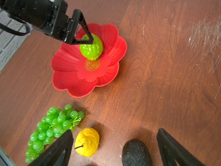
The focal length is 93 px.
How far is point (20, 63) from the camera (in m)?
0.458
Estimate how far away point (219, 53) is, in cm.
24.3
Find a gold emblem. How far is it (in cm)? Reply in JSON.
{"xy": [92, 65], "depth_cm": 33.2}
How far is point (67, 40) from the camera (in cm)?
20.2
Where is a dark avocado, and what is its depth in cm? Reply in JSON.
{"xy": [136, 153], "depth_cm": 16.6}
